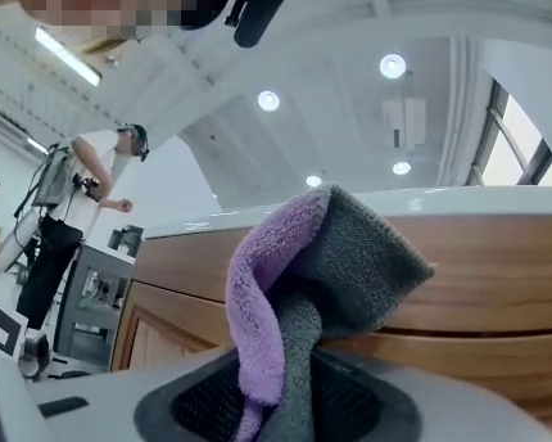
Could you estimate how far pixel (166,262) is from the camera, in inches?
9.1
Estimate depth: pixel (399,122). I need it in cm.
412.0
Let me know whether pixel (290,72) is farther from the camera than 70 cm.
Yes.
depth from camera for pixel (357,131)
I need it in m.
4.812
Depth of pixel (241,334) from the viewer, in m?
0.075
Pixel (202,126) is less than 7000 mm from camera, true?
Yes.
